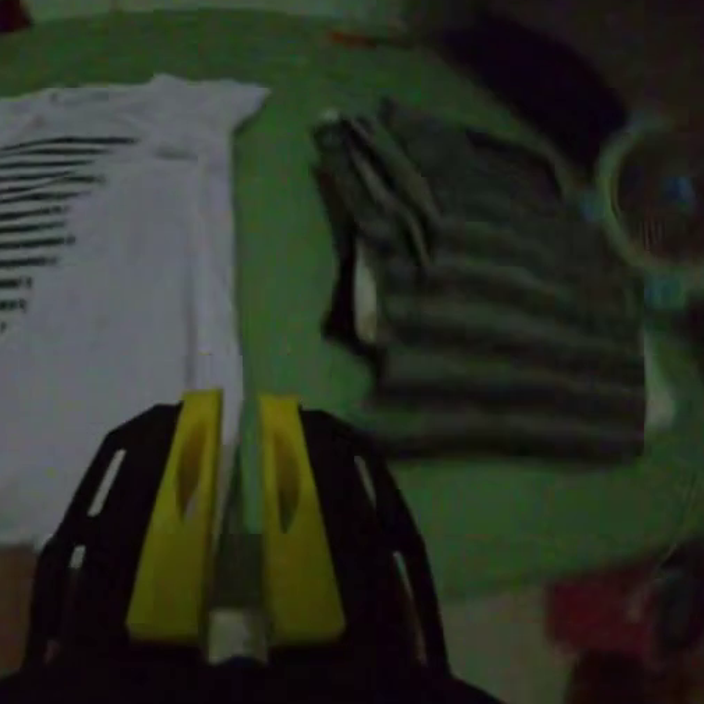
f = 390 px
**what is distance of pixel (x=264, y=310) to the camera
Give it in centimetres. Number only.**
39.6

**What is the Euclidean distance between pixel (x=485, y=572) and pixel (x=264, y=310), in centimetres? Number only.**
33.1

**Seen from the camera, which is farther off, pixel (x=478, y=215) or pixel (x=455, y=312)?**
pixel (x=478, y=215)

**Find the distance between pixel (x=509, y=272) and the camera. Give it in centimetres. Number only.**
32.4

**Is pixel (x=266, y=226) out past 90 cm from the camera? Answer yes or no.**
No.

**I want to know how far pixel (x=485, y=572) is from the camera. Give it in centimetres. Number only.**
32.1

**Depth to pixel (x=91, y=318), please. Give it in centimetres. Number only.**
33.2

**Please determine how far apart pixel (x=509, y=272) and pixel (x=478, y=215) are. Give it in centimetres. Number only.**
6.6

